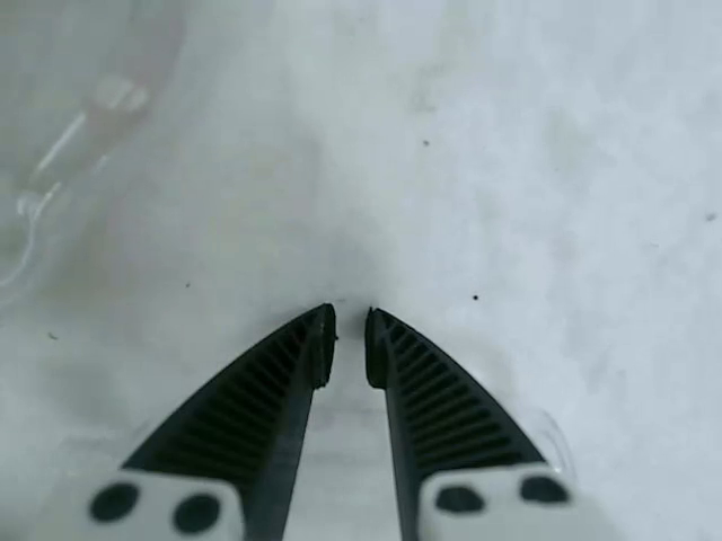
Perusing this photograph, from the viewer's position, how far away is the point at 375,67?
0.419ft

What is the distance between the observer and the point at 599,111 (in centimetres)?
13.3

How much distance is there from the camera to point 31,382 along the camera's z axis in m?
0.155

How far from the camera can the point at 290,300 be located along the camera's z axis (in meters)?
0.147

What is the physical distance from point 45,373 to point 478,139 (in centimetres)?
14.4

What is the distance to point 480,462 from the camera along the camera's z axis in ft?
0.278

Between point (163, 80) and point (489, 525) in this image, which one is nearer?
point (489, 525)

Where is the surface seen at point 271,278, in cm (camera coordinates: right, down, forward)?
(-2.8, 0.2, 14.5)

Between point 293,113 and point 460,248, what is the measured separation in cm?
5.8

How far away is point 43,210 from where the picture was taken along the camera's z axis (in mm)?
138

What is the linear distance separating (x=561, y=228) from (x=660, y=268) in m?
0.033

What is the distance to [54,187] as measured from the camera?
136 mm

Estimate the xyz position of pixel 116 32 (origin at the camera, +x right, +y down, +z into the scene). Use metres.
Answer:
(-0.061, -0.058, 0.123)

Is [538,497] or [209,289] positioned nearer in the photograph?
[538,497]

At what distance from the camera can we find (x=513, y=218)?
5.57 inches

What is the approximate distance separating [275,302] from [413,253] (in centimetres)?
4.2

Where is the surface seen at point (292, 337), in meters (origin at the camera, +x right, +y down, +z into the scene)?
(-0.018, 0.015, 0.117)

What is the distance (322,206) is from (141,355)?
71 millimetres

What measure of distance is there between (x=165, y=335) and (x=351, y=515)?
8.8 centimetres

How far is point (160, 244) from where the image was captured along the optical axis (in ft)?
0.463
